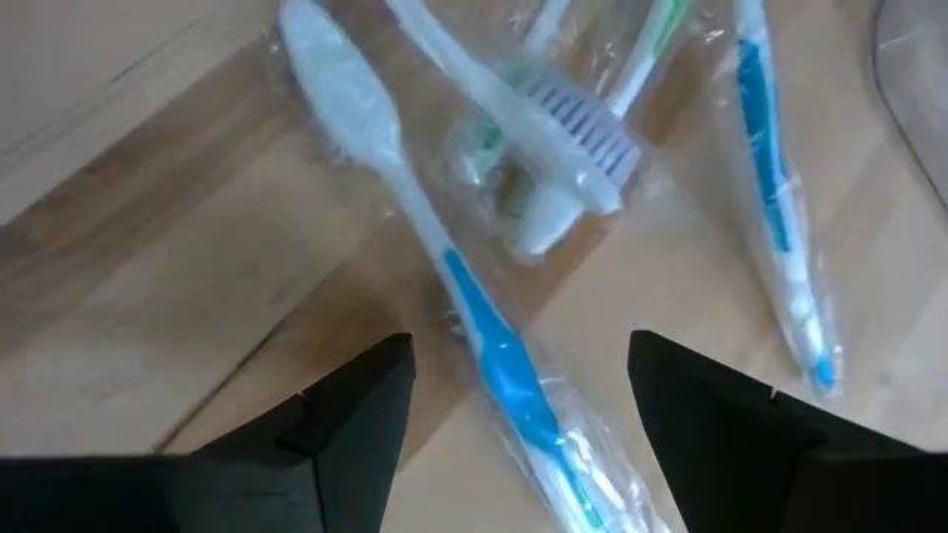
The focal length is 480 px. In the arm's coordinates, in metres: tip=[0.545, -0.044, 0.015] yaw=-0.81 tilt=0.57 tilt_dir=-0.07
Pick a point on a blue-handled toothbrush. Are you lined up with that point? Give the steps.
Blue-handled toothbrush: pixel (496, 348)
Going straight down, the gripper lands at: (530, 347)
Gap right in the image ~ -0.009 m
Gap up in the image ~ 0.000 m
Image right, in the arm's axes = (cos(yaw), sin(yaw)) = (cos(-0.81), sin(-0.81)) = (0.689, -0.724)
Image up, in the arm's axes = (-sin(yaw), cos(yaw)) = (0.724, 0.689)
Move = gap right * image right + gap up * image up = -0.009 * (0.689, -0.724) + 0.000 * (0.724, 0.689) = (-0.006, 0.007) m
Target = tip + move = (0.545, -0.044) + (-0.006, 0.007) = (0.539, -0.037) m
Length of the move = sqrt((-0.006)**2 + 0.007**2) = 0.009 m
Lined up (within 0.02 m)? 0.009 < 0.02, so yes
